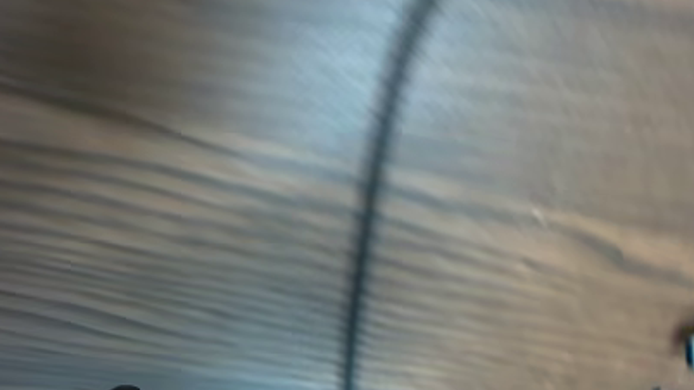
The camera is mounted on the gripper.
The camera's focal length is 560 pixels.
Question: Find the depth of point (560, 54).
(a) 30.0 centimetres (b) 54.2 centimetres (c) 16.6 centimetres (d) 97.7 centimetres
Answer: (c)

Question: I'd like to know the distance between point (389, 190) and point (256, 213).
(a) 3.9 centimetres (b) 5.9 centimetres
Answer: (a)

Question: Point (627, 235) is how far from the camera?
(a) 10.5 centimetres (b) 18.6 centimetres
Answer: (b)

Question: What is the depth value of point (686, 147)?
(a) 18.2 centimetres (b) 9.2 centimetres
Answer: (a)

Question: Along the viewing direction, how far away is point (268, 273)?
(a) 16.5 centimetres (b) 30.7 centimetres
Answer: (a)

